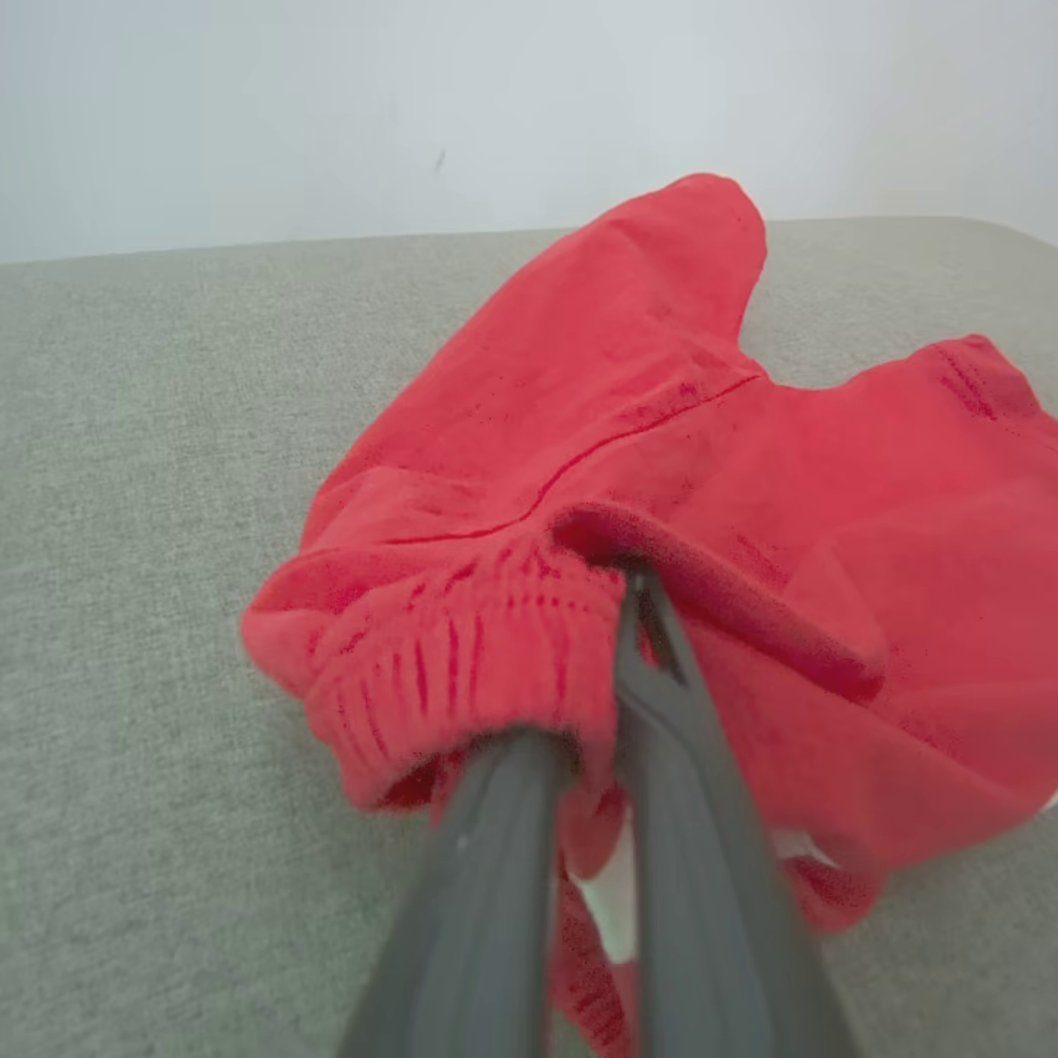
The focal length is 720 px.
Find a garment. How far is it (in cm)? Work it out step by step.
Location: (1007, 622)
Edge pixels: (468, 321), (976, 841)
Apparent size = √((976 − 468)² + (841 − 321)²) = 727 px
True size ≈ 20.3 cm
Distance from the camera = focal length × true size ÷ apparent size = 720 × 20.3 ÷ 727 = 20.1 cm
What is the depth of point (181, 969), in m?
0.127
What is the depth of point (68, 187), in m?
0.453
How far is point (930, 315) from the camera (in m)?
0.378
